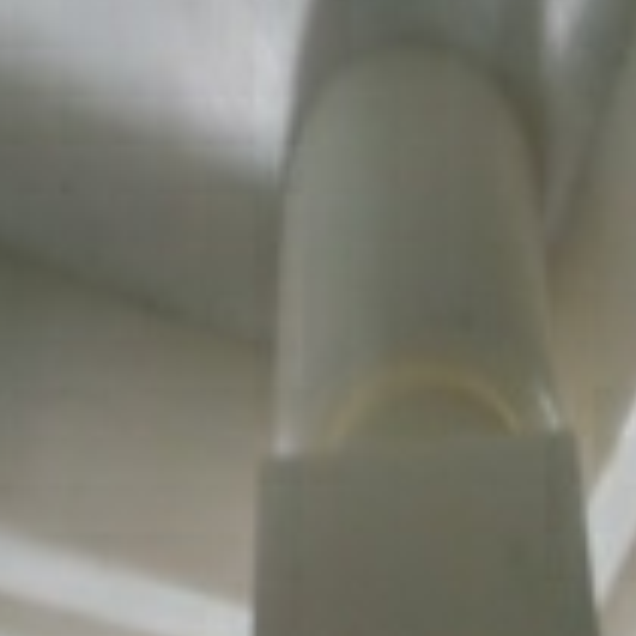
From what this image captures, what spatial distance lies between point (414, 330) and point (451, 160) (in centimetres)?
1.5

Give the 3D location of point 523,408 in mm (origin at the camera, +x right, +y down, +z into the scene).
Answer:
(23, 6, 104)

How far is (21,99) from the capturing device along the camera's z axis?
0.123m

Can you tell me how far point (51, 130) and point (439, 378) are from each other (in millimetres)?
55

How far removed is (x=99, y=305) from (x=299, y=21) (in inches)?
1.55

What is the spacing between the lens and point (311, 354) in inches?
4.32

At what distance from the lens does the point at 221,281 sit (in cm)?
13.4

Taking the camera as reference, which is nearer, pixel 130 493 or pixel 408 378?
pixel 408 378

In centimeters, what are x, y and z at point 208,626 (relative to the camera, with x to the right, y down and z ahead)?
(-1.4, 2.3, 12.6)

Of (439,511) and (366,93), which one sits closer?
(439,511)

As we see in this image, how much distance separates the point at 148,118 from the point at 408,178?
34 millimetres

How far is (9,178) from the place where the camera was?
128mm

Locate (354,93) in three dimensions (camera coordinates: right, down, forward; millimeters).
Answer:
(4, -15, 117)

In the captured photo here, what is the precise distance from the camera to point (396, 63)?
0.383 ft

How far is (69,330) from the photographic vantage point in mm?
132

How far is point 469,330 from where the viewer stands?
104 mm

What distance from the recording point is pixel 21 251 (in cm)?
13.4

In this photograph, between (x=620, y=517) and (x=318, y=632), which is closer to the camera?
(x=318, y=632)

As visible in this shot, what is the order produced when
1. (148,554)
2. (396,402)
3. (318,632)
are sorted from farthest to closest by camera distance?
(148,554), (396,402), (318,632)

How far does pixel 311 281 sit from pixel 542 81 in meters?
0.032

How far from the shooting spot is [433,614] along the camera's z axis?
0.075 metres

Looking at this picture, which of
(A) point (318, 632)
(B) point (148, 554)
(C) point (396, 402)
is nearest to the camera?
(A) point (318, 632)

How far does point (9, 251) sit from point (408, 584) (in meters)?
0.078
